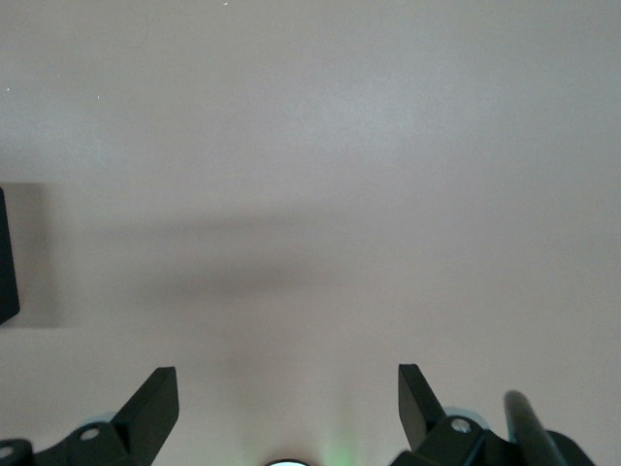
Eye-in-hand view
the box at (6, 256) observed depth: 60.5 centimetres
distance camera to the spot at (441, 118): 57.6 centimetres
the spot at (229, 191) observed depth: 60.3 centimetres
